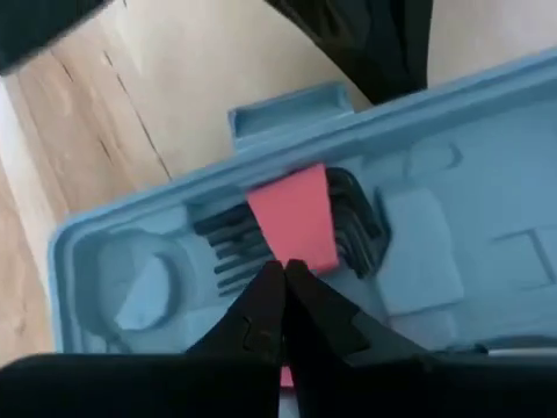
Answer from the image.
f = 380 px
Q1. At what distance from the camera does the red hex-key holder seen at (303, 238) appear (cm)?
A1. around 11.1 cm

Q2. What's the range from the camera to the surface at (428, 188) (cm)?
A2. around 12.2 cm

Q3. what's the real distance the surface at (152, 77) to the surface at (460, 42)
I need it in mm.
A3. around 126 mm

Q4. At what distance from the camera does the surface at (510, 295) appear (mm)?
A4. around 114 mm

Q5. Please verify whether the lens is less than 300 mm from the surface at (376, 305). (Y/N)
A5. Y

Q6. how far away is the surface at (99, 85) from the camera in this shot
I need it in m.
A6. around 0.175 m

